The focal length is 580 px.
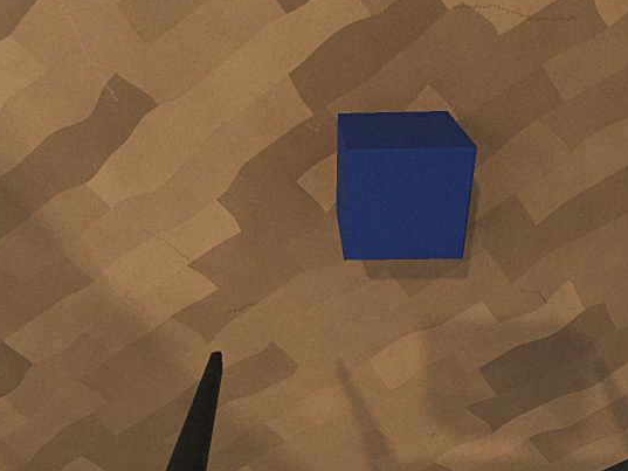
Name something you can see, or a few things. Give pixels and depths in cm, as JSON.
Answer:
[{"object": "cube", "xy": [402, 185], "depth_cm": 15.6}]

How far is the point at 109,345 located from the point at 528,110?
0.169 meters

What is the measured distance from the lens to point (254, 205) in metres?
0.195

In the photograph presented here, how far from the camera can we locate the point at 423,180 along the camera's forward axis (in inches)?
6.13

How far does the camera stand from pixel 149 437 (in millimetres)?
245

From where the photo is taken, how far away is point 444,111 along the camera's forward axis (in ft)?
0.590

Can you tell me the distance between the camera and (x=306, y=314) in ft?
0.712

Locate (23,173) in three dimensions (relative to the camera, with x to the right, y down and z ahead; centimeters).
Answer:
(-9.5, -2.0, 18.6)

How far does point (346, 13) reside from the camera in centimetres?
16.6

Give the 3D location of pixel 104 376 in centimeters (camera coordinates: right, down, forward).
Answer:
(-8.2, 5.6, 22.8)

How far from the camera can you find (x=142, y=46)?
168 millimetres

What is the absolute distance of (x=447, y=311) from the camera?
218 millimetres
